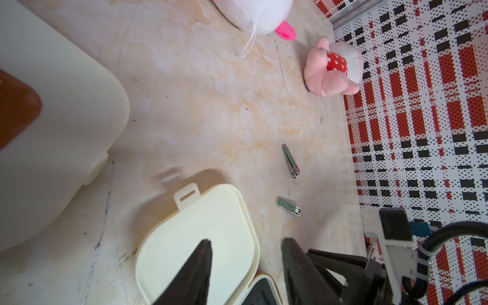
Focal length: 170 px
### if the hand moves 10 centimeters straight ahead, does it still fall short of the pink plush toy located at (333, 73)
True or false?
True.

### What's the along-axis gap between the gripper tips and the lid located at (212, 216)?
6.4 centimeters.

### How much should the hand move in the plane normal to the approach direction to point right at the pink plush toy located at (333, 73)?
15.6 centimeters to the right, 6.5 centimeters up.

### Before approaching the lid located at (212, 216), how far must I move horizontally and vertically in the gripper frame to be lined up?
3.3 centimeters to the left, 4.5 centimeters down.

